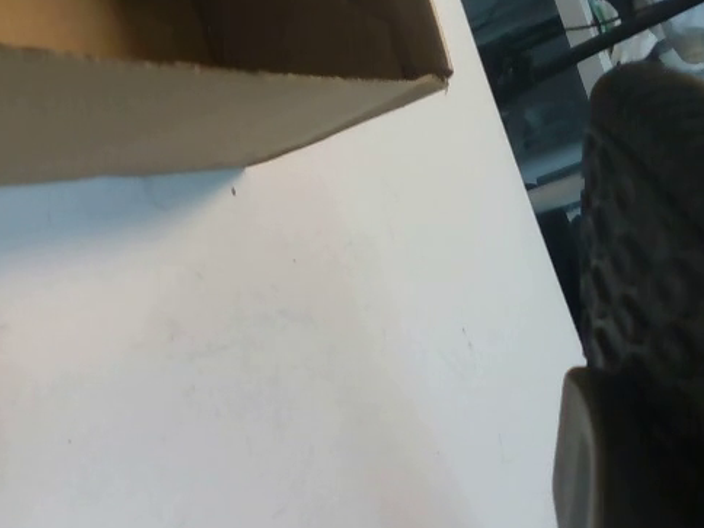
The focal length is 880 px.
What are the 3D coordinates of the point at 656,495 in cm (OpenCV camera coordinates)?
(2.7, 2.0, 7.9)

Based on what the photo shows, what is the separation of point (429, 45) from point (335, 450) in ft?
0.68

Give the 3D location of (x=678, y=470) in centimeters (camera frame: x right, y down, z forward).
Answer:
(3.1, 1.9, 8.4)

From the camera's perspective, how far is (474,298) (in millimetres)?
629

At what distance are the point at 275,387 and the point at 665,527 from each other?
0.36 metres

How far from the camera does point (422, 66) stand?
1.317 ft

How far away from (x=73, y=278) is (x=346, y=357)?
17.8 cm

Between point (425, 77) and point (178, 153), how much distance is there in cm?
10.9

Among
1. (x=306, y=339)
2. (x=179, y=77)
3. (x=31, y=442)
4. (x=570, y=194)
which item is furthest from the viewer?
(x=570, y=194)

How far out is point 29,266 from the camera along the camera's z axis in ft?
1.09

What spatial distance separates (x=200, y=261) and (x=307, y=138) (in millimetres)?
77

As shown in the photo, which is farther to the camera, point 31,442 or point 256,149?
point 256,149

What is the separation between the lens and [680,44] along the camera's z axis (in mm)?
1349

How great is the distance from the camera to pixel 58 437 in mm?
322

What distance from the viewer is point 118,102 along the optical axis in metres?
0.26

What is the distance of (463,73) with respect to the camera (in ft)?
2.37

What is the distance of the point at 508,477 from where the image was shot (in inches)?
23.52

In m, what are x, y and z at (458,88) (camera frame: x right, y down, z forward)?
(0.086, -0.142, 0.710)

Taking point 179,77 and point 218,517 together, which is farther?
point 218,517

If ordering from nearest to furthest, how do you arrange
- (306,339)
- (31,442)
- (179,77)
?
(179,77)
(31,442)
(306,339)

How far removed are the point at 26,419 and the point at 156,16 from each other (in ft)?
0.68

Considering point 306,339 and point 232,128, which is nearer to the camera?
point 232,128

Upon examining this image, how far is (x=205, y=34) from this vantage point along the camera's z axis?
0.45 m
